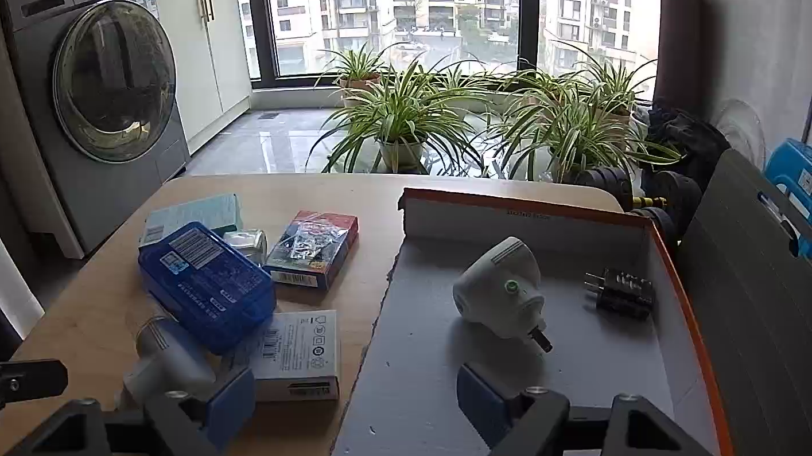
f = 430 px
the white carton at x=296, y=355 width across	7.2 centimetres
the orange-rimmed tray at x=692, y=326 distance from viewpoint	21.7 centimetres
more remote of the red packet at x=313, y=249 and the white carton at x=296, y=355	the red packet
